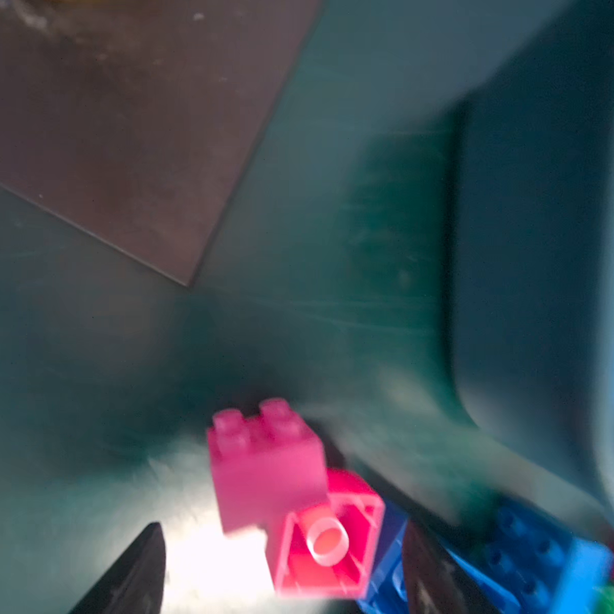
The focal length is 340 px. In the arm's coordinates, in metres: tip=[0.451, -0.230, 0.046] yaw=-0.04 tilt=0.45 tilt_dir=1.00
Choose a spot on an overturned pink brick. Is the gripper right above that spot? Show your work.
Overturned pink brick: at (329, 548)
Where the gripper would land: (277, 513)
Gap right in the image: about 0.019 m
Gap up in the image: about -0.018 m
Image right, in the arm's axes = (cos(yaw), sin(yaw)) = (cos(-0.04), sin(-0.04)) = (0.999, -0.040)
Image up, in the arm's axes = (-sin(yaw), cos(yaw)) = (0.040, 0.999)
Move = gap right * image right + gap up * image up = 0.019 * (0.999, -0.040) + (-0.018) * (0.040, 0.999) = (0.018, -0.019) m
Target = tip + move = (0.451, -0.230) + (0.018, -0.019) = (0.469, -0.249) m
Length of the move = sqrt(0.018^2 + (-0.019)^2) = 0.026 m
Lined up (within 0.02 m)? 0.026 >= 0.02, so no
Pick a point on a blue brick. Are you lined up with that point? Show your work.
Blue brick: at (531, 543)
Where the gripper would land: (277, 513)
Gap right in the image: about 0.108 m
Gap up in the image: about -0.035 m
Image right, in the arm's axes = (cos(yaw), sin(yaw)) = (cos(-0.04), sin(-0.04)) = (0.999, -0.040)
Image up, in the arm's axes = (-sin(yaw), cos(yaw)) = (0.040, 0.999)
Move = gap right * image right + gap up * image up = 0.108 * (0.999, -0.040) + (-0.035) * (0.040, 0.999) = (0.106, -0.039) m
Target = tip + move = (0.451, -0.230) + (0.106, -0.039) = (0.557, -0.269) m
Length of the move = sqrt(0.106^2 + (-0.039)^2) = 0.113 m
Lined up (within 0.02 m)? 0.113 >= 0.02, so no
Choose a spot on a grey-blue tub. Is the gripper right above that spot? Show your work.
Grey-blue tub: at (543, 319)
Where the gripper would land: (277, 513)
Gap right in the image: about 0.064 m
Gap up in the image: about 0.053 m
Image right, in the arm's axes = (cos(yaw), sin(yaw)) = (cos(-0.04), sin(-0.04)) = (0.999, -0.040)
Image up, in the arm's axes = (-sin(yaw), cos(yaw)) = (0.040, 0.999)
Move = gap right * image right + gap up * image up = 0.064 * (0.999, -0.040) + 0.053 * (0.040, 0.999) = (0.066, 0.050) m
Target = tip + move = (0.451, -0.230) + (0.066, 0.050) = (0.517, -0.180) m
Length of the move = sqrt(0.066^2 + 0.050^2) = 0.083 m
Lined up (within 0.02 m)? 0.083 >= 0.02, so no
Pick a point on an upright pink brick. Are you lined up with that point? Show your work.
Upright pink brick: at (265, 467)
Where the gripper would land: (277, 513)
Gap right in the image: about -0.004 m
Gap up in the image: about 0.013 m
Image right, in the arm's axes = (cos(yaw), sin(yaw)) = (cos(-0.04), sin(-0.04)) = (0.999, -0.040)
Image up, in the arm's axes = (-sin(yaw), cos(yaw)) = (0.040, 0.999)
Move = gap right * image right + gap up * image up = -0.004 * (0.999, -0.040) + 0.013 * (0.040, 0.999) = (-0.003, 0.013) m
Target = tip + move = (0.451, -0.230) + (-0.003, 0.013) = (0.448, -0.217) m
Length of the move = sqrt((-0.003)^2 + 0.013^2) = 0.013 m
Lined up (within 0.02 m)? 0.013 < 0.02, so yes
